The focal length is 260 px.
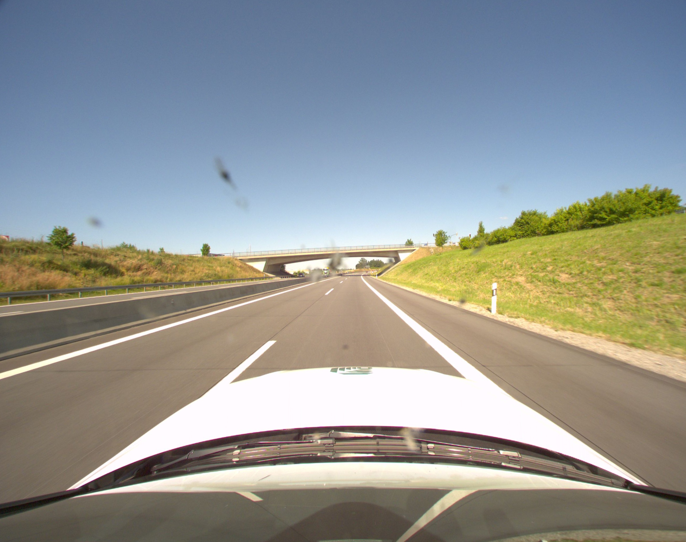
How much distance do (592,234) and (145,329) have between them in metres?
22.5

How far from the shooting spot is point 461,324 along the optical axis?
23.7 feet

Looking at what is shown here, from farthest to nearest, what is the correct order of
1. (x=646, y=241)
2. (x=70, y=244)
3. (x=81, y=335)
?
(x=70, y=244) > (x=646, y=241) > (x=81, y=335)

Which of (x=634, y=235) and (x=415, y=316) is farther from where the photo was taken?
(x=634, y=235)

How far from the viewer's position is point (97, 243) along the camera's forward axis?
3242cm

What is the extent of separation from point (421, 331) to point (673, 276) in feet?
30.9

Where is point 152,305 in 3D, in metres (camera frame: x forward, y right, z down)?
(8.46, -6.43, 1.18)

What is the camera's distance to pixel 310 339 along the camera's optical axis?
5.81 metres

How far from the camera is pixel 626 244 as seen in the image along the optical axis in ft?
39.3

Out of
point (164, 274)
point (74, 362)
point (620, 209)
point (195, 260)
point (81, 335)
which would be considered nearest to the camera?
point (74, 362)

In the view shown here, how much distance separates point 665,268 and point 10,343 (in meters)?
18.3

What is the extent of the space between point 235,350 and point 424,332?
4.35 meters

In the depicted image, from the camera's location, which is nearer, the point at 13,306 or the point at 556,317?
the point at 556,317

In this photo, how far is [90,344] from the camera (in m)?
5.54

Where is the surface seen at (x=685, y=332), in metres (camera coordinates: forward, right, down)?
(6.52, 8.57, 1.57)

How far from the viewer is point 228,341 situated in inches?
225

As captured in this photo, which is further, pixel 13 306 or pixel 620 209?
pixel 620 209

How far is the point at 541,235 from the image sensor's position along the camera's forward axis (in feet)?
83.2

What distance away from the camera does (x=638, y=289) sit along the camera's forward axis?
9.06 meters

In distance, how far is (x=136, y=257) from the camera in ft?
112

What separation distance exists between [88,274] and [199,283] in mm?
10718

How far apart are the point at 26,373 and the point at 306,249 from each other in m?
74.7

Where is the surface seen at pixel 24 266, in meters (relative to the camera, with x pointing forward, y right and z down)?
(21.52, -27.14, -0.22)
